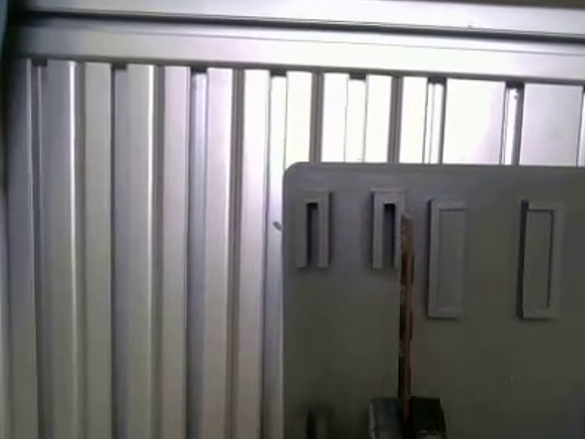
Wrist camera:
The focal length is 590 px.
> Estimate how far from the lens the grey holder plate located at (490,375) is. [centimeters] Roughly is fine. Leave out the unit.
29
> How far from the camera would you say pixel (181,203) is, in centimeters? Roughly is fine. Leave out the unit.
31
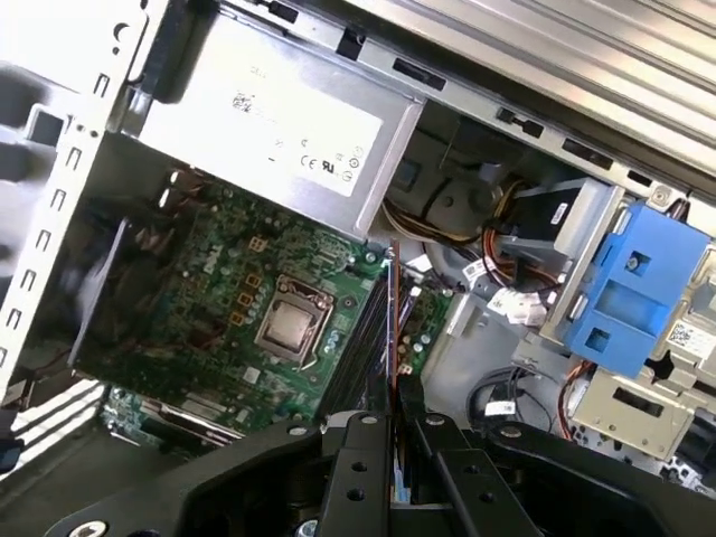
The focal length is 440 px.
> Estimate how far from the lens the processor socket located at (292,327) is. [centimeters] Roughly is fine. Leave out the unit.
38
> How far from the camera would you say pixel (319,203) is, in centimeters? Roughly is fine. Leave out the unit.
23
